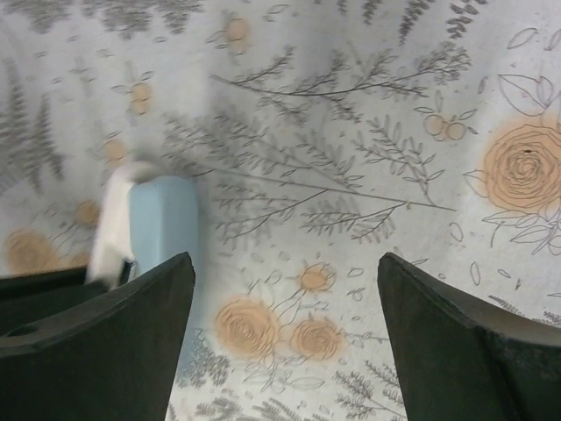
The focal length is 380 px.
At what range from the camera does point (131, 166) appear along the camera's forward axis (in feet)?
0.690

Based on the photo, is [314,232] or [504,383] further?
[314,232]

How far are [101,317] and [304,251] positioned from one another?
0.134 meters

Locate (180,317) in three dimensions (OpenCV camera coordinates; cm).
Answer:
(-3.5, 3.7, 13.2)

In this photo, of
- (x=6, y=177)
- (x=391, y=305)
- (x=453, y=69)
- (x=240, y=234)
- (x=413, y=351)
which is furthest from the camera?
(x=6, y=177)

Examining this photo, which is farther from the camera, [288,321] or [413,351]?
[288,321]

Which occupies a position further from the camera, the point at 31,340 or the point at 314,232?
the point at 314,232

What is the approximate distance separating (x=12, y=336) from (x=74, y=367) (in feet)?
0.052

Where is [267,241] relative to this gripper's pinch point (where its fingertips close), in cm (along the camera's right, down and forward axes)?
(-0.9, -0.3, 6.0)

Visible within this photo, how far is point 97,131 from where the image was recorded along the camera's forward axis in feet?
0.699

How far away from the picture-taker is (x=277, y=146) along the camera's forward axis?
19.6cm

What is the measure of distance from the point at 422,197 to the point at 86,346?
162 millimetres

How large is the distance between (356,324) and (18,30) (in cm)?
24.6

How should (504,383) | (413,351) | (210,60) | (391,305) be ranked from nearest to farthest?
(504,383), (413,351), (391,305), (210,60)

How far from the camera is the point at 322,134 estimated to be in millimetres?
190

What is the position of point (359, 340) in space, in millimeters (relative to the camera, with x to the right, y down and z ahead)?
(45, 74, 214)

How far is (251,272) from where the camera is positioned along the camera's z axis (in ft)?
0.710

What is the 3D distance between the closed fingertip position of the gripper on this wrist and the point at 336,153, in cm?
6.9

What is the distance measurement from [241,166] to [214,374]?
135 mm

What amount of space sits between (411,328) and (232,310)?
0.136 metres

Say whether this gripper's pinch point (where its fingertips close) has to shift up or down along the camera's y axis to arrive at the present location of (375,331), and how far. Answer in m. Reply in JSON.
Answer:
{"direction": "down", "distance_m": 0.048}

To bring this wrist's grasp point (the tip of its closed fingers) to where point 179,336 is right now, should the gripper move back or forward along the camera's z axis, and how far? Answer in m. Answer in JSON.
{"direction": "back", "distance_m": 0.019}

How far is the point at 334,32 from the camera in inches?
6.97

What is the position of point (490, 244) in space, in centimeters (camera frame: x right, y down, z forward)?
(10.5, 1.7, 18.7)

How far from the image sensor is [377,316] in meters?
0.208

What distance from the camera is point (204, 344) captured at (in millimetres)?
235

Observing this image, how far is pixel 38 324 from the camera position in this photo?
0.266 ft
